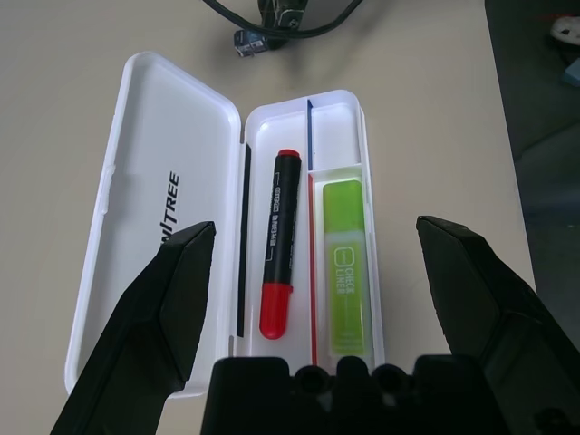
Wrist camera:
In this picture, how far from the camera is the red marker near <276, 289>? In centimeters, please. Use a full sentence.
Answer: The red marker near <276, 289> appears at a camera distance of 22.7 cm.
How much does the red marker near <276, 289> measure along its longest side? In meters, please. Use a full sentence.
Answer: The longest measurement of the red marker near <276, 289> is around 0.126 m.
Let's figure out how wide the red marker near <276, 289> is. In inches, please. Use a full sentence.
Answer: Side to side, the width of the red marker near <276, 289> is about 0.7 in.
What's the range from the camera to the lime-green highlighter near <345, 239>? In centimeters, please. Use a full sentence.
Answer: The z-distance from the camera to the lime-green highlighter near <345, 239> is 23.3 cm.
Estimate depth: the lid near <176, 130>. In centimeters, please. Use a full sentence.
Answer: In camera coordinates, the lid near <176, 130> has a depth of 22.8 cm.
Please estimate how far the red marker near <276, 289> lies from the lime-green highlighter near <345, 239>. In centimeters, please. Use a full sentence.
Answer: In the real scene, the red marker near <276, 289> and the lime-green highlighter near <345, 239> are separated by 5.5 cm, point to point.
